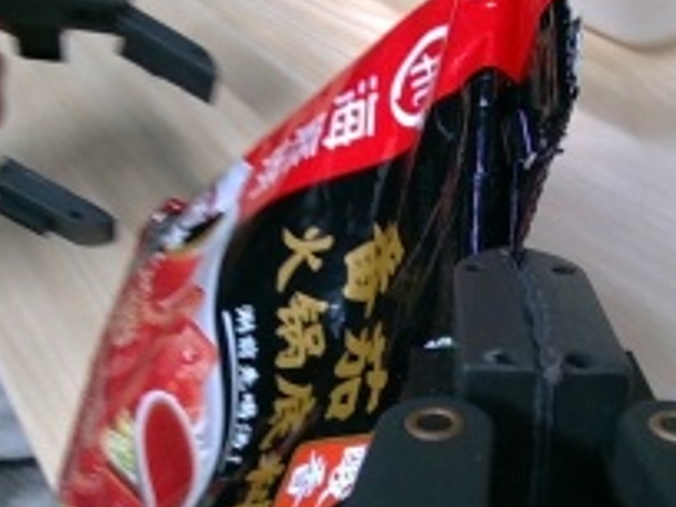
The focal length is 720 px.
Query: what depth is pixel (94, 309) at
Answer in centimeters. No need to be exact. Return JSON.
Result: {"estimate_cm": 33}
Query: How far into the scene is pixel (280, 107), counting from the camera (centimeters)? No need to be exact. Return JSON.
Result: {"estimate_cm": 33}
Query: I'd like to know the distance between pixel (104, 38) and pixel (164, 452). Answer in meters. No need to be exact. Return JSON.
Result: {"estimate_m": 0.30}
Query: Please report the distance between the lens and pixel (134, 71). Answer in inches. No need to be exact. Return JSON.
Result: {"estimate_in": 16}
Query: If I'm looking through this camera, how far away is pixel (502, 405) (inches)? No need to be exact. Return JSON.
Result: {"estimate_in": 3}
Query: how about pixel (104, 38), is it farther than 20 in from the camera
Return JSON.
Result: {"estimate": false}
